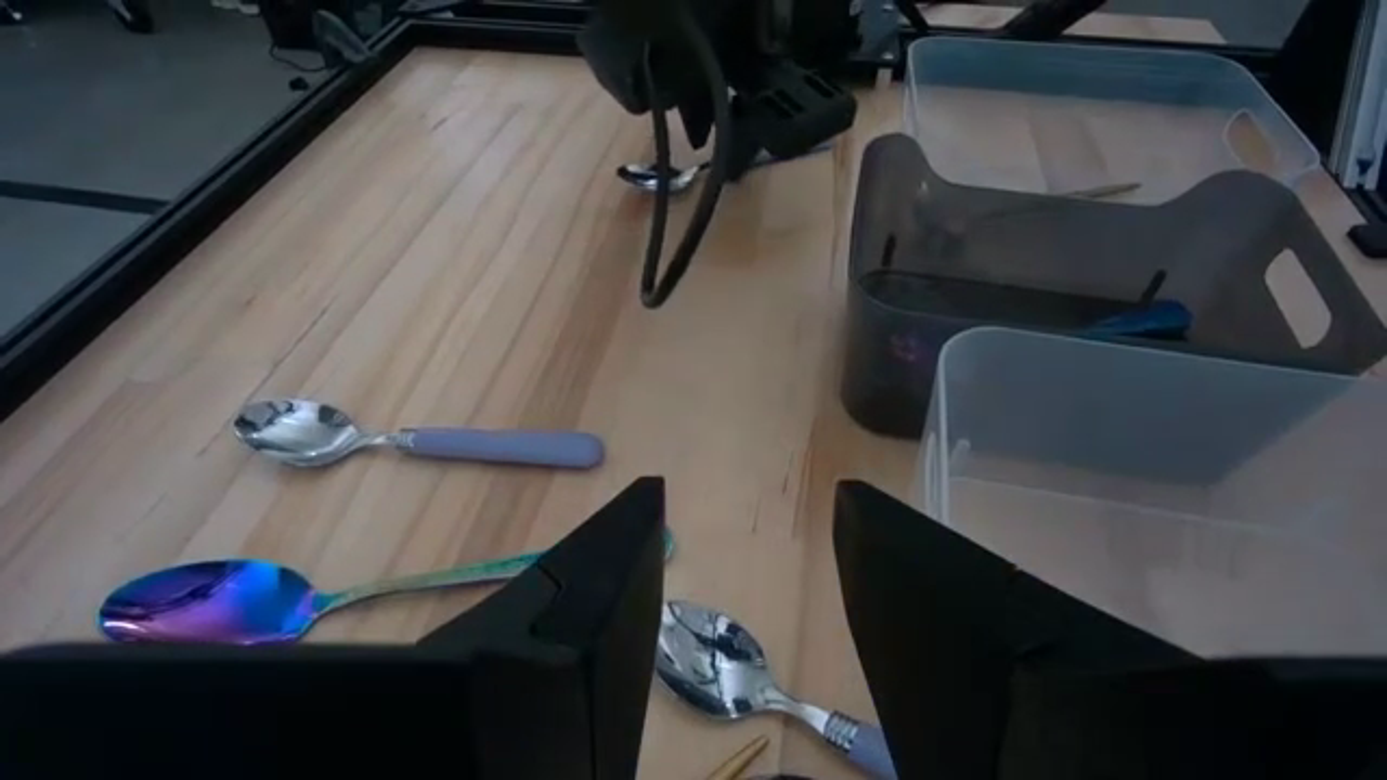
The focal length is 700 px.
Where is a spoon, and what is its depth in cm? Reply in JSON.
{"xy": [295, 430], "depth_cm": 31.3}
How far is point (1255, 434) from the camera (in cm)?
27.9
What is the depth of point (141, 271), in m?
0.41
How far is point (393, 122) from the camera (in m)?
0.54
